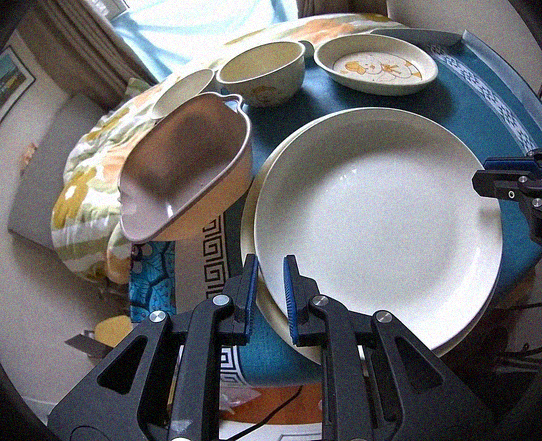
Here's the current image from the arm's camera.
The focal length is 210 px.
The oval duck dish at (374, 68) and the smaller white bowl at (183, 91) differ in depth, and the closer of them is the oval duck dish.
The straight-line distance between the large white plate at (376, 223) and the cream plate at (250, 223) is 0.091 metres.
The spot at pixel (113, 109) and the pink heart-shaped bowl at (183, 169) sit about 1.455 metres from each other.
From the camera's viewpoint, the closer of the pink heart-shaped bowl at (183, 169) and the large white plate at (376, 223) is the large white plate.
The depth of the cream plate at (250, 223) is 0.143 metres.
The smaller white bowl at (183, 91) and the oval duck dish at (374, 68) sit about 0.294 metres from each other.
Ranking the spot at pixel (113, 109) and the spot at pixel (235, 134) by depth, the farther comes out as the spot at pixel (113, 109).
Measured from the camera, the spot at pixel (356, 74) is 0.222 metres away.
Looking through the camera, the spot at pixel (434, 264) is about 0.110 metres away.
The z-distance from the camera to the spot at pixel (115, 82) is 0.965 metres.
